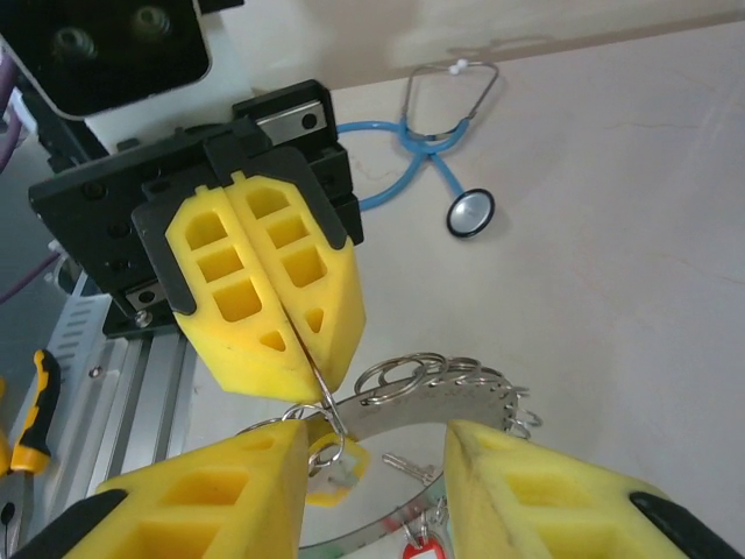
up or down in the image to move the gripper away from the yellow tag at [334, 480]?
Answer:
up
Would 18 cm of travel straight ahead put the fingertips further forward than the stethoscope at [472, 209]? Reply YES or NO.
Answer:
NO
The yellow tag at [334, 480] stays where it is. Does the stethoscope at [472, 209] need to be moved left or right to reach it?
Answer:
left
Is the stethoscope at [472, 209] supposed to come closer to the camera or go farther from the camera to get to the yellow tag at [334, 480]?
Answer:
closer
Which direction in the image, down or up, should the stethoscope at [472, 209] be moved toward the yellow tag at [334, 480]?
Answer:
down
